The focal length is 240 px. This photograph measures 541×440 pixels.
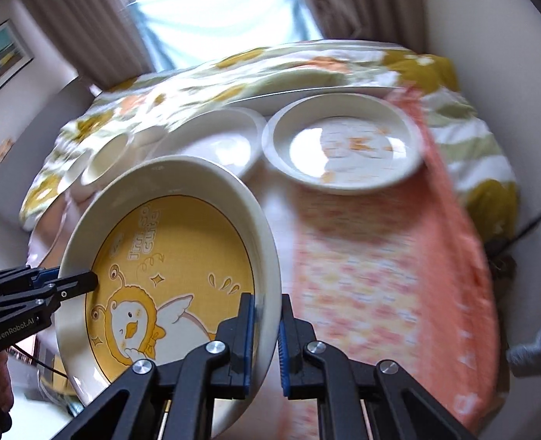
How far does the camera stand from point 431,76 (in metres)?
0.466

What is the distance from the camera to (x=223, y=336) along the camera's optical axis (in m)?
0.084

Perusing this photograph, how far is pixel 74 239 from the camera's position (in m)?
0.153

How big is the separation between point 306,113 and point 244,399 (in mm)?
306

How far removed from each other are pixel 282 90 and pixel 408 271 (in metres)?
0.596

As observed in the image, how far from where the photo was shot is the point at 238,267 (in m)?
0.137

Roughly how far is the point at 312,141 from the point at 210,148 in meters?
0.141

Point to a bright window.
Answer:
[215,12]

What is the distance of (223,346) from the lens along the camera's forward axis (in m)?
0.075

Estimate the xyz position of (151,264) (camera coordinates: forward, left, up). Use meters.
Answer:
(0.157, 0.088, -0.032)

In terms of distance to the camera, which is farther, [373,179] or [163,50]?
[163,50]

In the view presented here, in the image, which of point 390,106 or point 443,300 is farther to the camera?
point 390,106

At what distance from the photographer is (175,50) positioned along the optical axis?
46.38 inches

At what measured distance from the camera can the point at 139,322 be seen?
14.1 centimetres

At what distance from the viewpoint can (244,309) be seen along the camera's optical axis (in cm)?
10.0

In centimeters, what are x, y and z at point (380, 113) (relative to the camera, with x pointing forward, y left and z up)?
(25.3, -13.7, 13.6)

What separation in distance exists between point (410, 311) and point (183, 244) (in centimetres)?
18.0

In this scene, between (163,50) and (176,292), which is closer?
(176,292)
